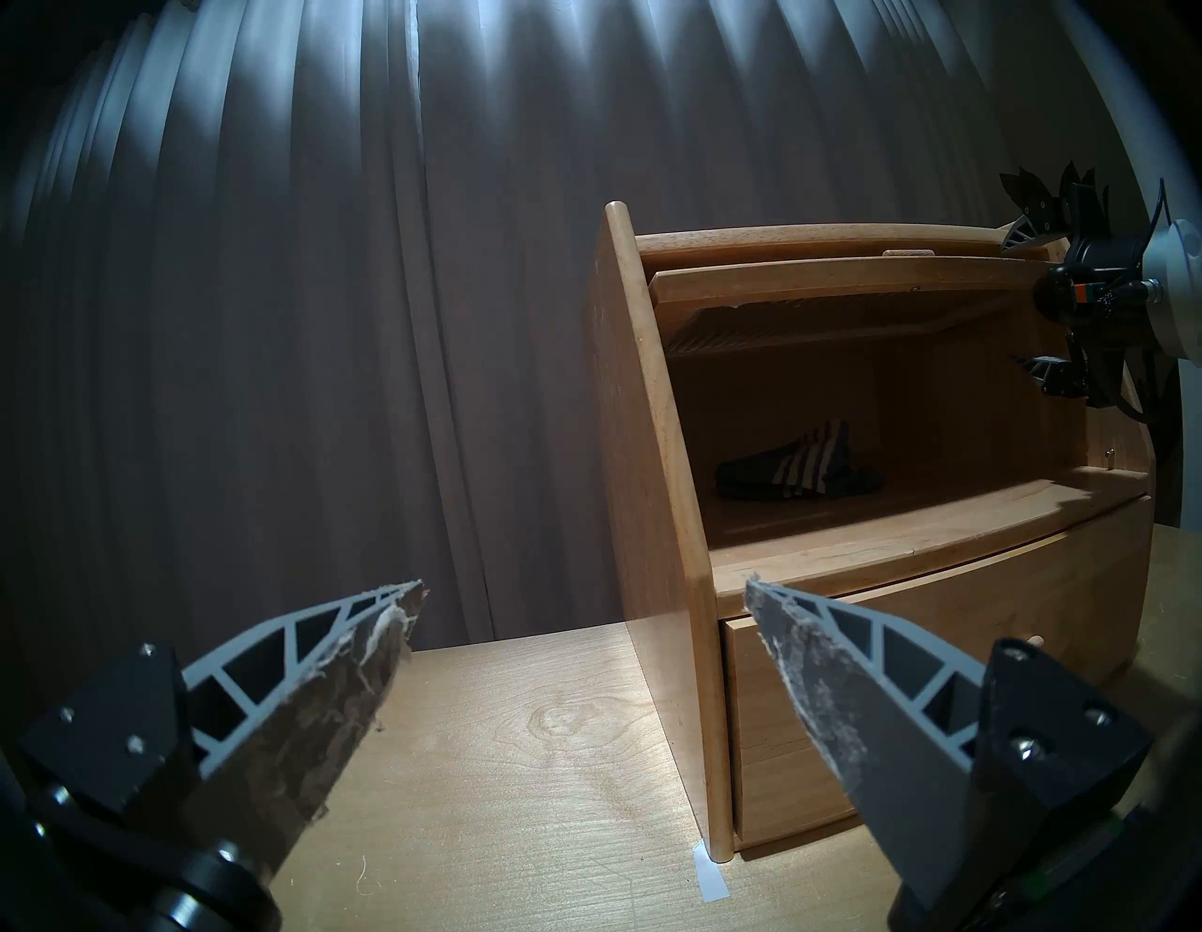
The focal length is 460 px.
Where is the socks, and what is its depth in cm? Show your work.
Location: (797, 472)
Edge pixels: (715, 470), (850, 457)
Size in pixels = sqrt((850 - 715)^2 + (470 - 457)^2) = 136 px
Real size ≈ 11.9 cm
Distance = focal length * real size / size in pixels = 460 * 11.9 / 136 = 40.2 cm
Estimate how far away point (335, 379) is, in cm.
100.6
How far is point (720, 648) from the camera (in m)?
0.219
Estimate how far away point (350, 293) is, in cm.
101.6
